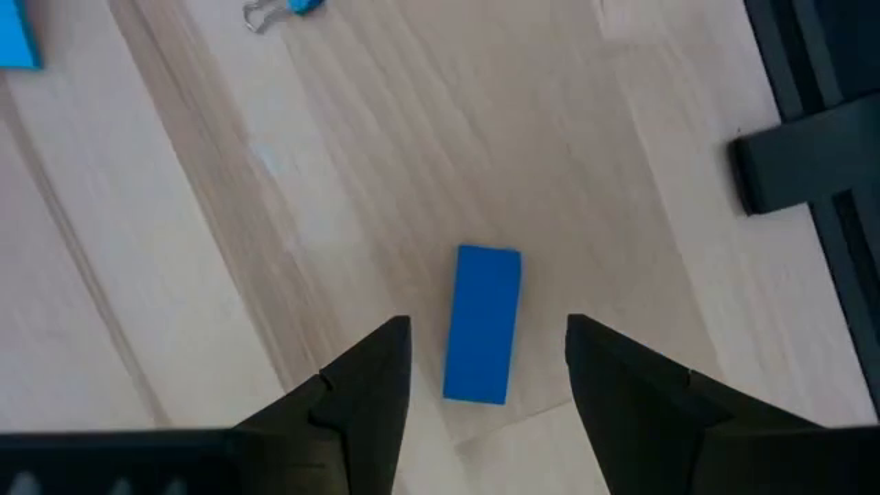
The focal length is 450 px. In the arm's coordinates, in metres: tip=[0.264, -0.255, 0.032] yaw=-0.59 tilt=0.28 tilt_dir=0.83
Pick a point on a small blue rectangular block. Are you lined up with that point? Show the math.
Small blue rectangular block: at (483, 326)
Where the gripper would land: (472, 305)
Offset right in the image ≈ 0.004 m
Offset up in the image ≈ -0.007 m
Image right, in the arm's axes = (cos(yaw), sin(yaw)) = (cos(-0.59), sin(-0.59)) = (0.831, -0.556)
Image up, in the arm's axes = (-sin(yaw), cos(yaw)) = (0.556, 0.831)
Move = offset right × image right + offset up × image up = 0.004 × (0.831, -0.556) + (-0.007) × (0.556, 0.831) = (-0.001, -0.008) m
New position = tip + move = (0.264, -0.255) + (-0.001, -0.008) = (0.263, -0.263) m
Distance to move = √((-0.001)² + (-0.008)²) = 0.008 m
Lined up (within 0.02 m)? 0.008 < 0.02, so yes
